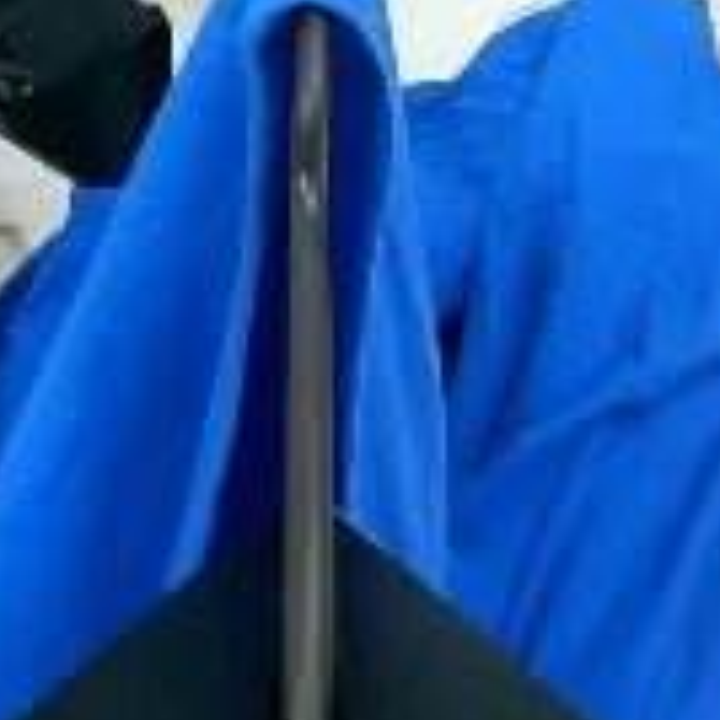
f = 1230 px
### Estimate the camera's range to the point at (572,523).
430 mm

### Of the point at (658,233) and the point at (99,674), which sits deeper in the scene?
The point at (658,233)

### How far is the point at (513,706) from me, looking through this camera?
104 mm

### What is the depth value of the point at (679,169)?
469 mm

